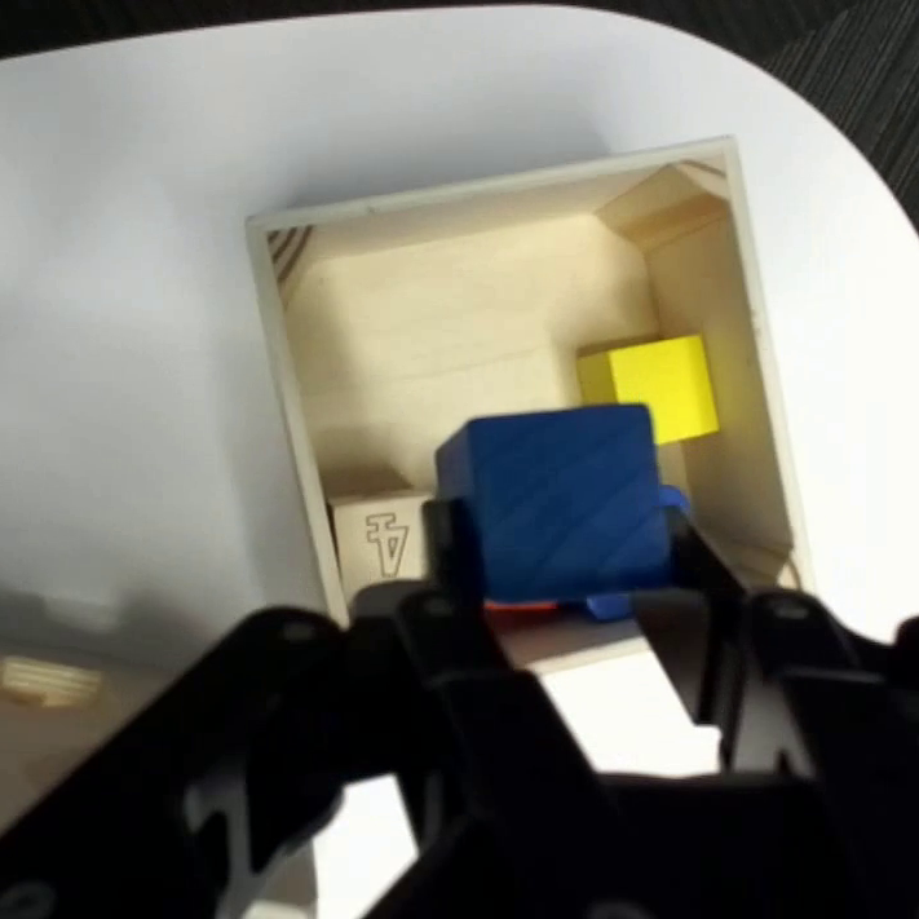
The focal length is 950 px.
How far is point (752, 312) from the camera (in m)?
0.261
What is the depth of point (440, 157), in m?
0.304
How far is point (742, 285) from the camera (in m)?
0.262
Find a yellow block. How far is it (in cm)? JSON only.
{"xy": [648, 374], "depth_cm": 28.5}
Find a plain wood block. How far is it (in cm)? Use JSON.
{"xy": [378, 529], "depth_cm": 27.2}
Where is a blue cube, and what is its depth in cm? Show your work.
Location: (544, 471)
Edges: (464, 516), (658, 496)
Size in pixels = √((658 − 464)² + (516 − 496)²) = 195 px
Actual size ≈ 3.1 cm
Distance = focal length × actual size / size in pixels = 950 × 3.1 / 195 = 15.1 cm
